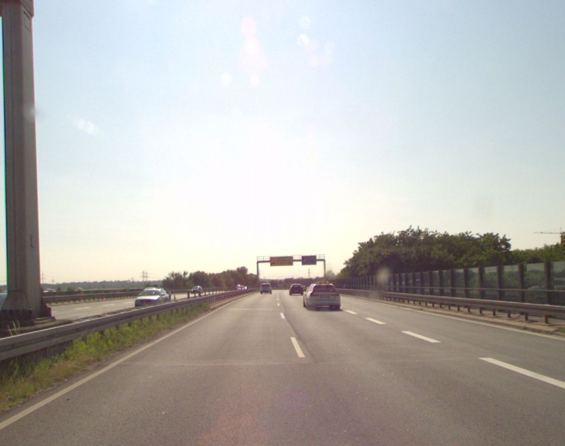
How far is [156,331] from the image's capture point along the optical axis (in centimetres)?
1586

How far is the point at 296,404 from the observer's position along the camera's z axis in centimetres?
636

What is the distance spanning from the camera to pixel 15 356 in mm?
7403

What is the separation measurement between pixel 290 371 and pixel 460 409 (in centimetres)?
343

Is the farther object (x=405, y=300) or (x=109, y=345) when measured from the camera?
(x=405, y=300)

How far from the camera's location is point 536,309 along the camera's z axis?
55.7 feet

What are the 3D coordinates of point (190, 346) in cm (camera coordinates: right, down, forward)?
(-224, 299, 1236)

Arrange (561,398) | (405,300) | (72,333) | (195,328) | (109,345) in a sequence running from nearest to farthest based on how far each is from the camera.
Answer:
(561,398), (72,333), (109,345), (195,328), (405,300)

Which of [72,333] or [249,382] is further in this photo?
[72,333]

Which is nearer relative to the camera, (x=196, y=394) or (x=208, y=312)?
(x=196, y=394)

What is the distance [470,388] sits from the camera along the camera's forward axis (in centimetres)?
717

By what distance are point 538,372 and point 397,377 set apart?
2.51m

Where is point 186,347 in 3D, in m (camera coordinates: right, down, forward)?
(-2.30, 2.96, 12.13)

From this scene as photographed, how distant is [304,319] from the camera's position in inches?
823

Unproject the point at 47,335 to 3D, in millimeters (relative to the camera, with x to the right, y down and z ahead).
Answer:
(-3999, 1900, 8570)

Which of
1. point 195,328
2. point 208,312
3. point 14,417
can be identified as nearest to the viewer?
point 14,417

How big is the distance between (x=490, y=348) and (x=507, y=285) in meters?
11.8

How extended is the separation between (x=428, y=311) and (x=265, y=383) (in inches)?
772

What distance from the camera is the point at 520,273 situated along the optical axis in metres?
20.8

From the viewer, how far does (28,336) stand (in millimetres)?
7936

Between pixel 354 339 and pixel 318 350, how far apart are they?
9.13 feet

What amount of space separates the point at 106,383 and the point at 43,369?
1123 millimetres

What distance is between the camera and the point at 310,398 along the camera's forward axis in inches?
260
